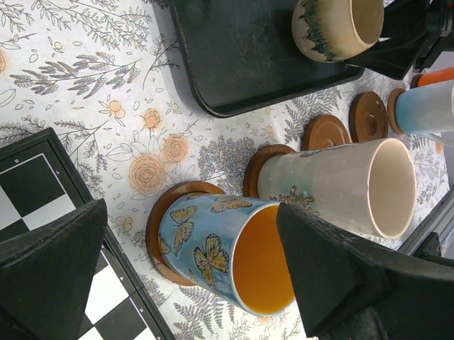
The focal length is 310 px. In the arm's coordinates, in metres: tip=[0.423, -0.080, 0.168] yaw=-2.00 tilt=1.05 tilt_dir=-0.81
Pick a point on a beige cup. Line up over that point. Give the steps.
Beige cup: at (349, 180)
Where the gripper would land: (103, 202)
Gap right in the image ≈ 0.176 m
Gap up in the image ≈ 0.019 m
Image right, in the arm's axes = (cos(yaw), sin(yaw)) = (cos(-2.00), sin(-2.00)) = (-0.416, -0.909)
Image up, in the arm's axes = (-sin(yaw), cos(yaw)) = (0.909, -0.416)
Move = gap right × image right + gap up × image up = 0.176 × (-0.416, -0.909) + 0.019 × (0.909, -0.416) = (-0.056, -0.168) m
Goal = tip + move = (0.423, -0.080) + (-0.056, -0.168) = (0.367, -0.248) m
Distance to move = √((-0.056)² + (-0.168)²) = 0.177 m
Already lined up (within 0.02 m)? 0.177 ≥ 0.02, so no
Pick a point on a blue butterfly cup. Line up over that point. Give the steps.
Blue butterfly cup: at (219, 242)
Where the gripper would land: (103, 202)
Gap right in the image ≈ 0.051 m
Gap up in the image ≈ -0.026 m
Image right, in the arm's axes = (cos(yaw), sin(yaw)) = (cos(-2.00), sin(-2.00)) = (-0.416, -0.909)
Image up, in the arm's axes = (-sin(yaw), cos(yaw)) = (0.909, -0.416)
Move = gap right × image right + gap up × image up = 0.051 × (-0.416, -0.909) + (-0.026) × (0.909, -0.416) = (-0.045, -0.036) m
Goal = tip + move = (0.423, -0.080) + (-0.045, -0.036) = (0.378, -0.116) m
Distance to move = √((-0.045)² + (-0.036)²) = 0.058 m
Already lined up (within 0.02 m)? 0.058 ≥ 0.02, so no
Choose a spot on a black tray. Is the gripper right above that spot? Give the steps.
Black tray: at (251, 71)
Where the gripper would land: (103, 202)
Gap right in the image ≈ 0.177 m
Gap up in the image ≈ 0.159 m
Image right, in the arm's axes = (cos(yaw), sin(yaw)) = (cos(-2.00), sin(-2.00)) = (-0.416, -0.909)
Image up, in the arm's axes = (-sin(yaw), cos(yaw)) = (0.909, -0.416)
Move = gap right × image right + gap up × image up = 0.177 × (-0.416, -0.909) + 0.159 × (0.909, -0.416) = (0.071, -0.227) m
Goal = tip + move = (0.423, -0.080) + (0.071, -0.227) = (0.494, -0.307) m
Distance to move = √(0.071² + (-0.227)²) = 0.238 m
Lined up (within 0.02 m)? 0.238 ≥ 0.02, so no
